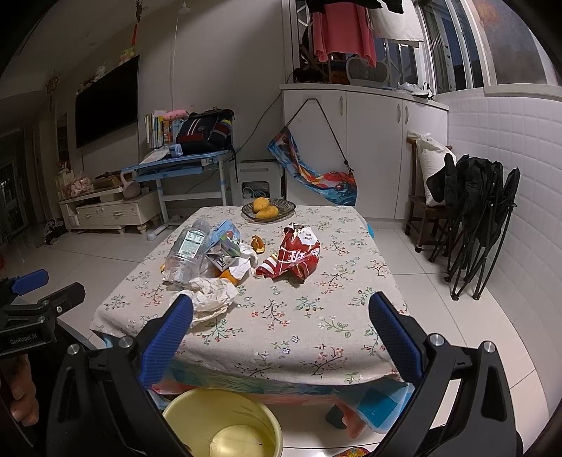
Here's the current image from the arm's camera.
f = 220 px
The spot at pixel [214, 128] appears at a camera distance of 115.3 centimeters.
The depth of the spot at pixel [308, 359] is 21.8 centimeters.
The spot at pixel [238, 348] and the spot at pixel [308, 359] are 8.3 centimeters apart.
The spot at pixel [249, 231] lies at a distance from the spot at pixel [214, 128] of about 96.0 centimeters.
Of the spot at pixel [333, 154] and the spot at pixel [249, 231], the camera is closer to the spot at pixel [249, 231].
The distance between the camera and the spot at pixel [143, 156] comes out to 165.2 centimeters.
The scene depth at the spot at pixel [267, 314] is 27.8 centimeters.
